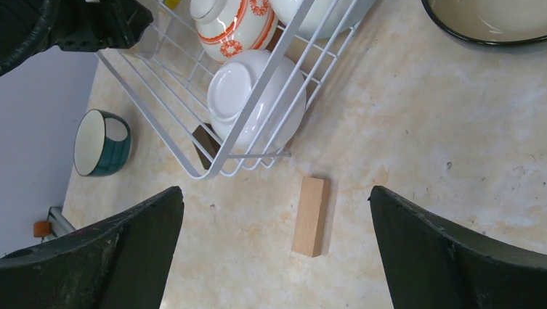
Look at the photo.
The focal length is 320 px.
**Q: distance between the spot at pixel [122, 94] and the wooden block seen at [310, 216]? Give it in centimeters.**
47.6 centimetres

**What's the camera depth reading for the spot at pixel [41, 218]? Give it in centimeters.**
74.6 centimetres

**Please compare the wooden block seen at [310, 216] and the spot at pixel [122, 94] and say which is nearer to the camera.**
the wooden block seen at [310, 216]

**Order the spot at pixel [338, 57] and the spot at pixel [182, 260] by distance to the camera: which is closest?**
the spot at pixel [338, 57]

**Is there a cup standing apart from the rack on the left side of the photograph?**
Yes, there is.

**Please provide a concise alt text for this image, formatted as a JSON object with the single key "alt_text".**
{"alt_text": "Dishes in a white wire rack on a speckled countertop, viewed from above between two dark gripper fingers."}

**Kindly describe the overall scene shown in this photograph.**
The photograph looks down on a pale, speckled work surface where a white wire rack holds several light-coloured dishes, one of them decorated with an orange pattern. A rectangular wooden block lies in the open area, while a dark teal cup with a pale interior and a dark-rimmed dish are situated towards the edges. Two black gripper fingers extend into view from the lower corners.

